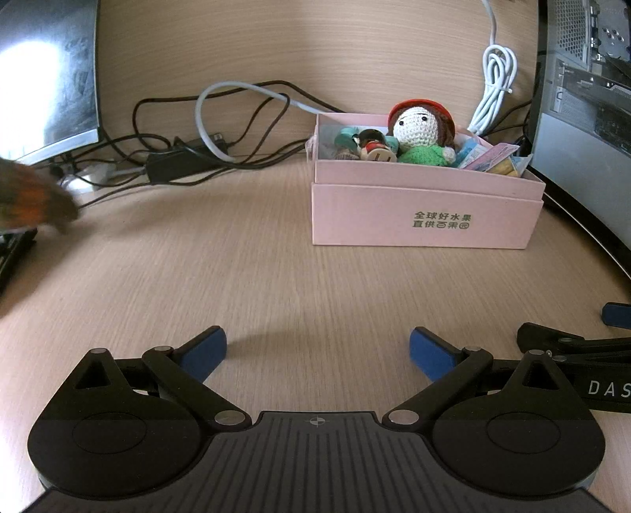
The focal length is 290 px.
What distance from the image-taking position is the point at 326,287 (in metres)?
0.199

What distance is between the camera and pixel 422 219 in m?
0.220

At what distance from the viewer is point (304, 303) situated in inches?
7.36

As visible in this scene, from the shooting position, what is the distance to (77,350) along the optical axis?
144 mm

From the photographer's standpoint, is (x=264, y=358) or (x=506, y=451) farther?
(x=264, y=358)

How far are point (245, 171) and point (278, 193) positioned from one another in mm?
93

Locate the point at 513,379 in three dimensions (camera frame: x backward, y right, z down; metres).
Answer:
(-0.067, 0.057, 0.033)

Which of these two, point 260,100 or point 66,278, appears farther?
point 260,100

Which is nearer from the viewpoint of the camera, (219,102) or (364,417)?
(364,417)

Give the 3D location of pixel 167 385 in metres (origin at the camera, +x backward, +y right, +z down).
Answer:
(-0.070, -0.043, 0.034)

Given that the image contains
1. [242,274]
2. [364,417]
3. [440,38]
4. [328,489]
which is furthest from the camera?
[440,38]

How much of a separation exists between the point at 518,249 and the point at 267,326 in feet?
0.774

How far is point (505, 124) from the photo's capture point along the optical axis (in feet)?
1.254

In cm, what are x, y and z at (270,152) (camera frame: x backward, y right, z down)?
(-41.5, -7.2, -16.9)

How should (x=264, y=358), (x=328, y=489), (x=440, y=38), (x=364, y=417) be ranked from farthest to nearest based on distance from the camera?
(x=440, y=38), (x=264, y=358), (x=364, y=417), (x=328, y=489)

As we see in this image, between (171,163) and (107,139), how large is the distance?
0.184 m

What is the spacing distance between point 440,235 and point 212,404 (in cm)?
21.6

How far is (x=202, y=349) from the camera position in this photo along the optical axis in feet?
0.375

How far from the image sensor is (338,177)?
0.201 metres

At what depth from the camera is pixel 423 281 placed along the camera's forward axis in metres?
0.202

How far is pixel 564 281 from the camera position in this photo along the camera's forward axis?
0.193 metres

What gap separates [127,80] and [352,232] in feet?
1.560

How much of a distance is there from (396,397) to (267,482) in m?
0.108
